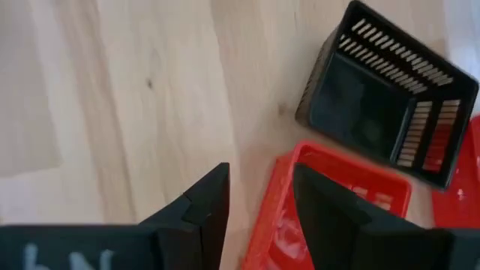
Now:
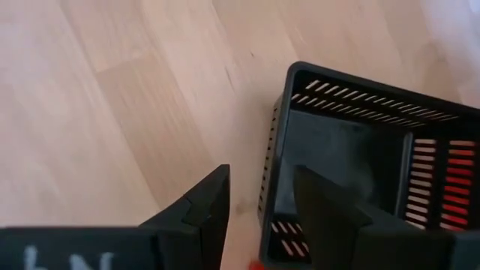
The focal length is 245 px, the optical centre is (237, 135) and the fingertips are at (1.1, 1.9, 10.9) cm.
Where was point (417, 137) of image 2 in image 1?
[418, 101]
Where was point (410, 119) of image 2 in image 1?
[417, 79]
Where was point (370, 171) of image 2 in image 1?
[378, 123]
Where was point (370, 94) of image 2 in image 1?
[396, 42]
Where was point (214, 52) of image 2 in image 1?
out of view
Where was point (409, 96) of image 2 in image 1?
[422, 48]
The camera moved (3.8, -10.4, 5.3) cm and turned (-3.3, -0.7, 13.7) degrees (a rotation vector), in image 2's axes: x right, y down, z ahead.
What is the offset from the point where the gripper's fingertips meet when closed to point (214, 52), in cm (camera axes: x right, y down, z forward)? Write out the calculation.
In image 1: out of view, so can't triangulate
Estimated depth ≈ 17.9 cm
Right of the camera = (x − centre x) × depth ÷ focal length = (214 − 237) × 17.9 ÷ 245 = -1.7 cm
Down from the camera = (y − centre y) × depth ÷ focal length = (52 − 135) × 17.9 ÷ 245 = -6.1 cm
Offset = (right, down, depth) − fingertips = (-1.7, -6.1, 17.9) − (1.1, 1.9, 10.9) = (-2.8, -8.0, 7.0) cm
Would closing now pinch that exact spot? no
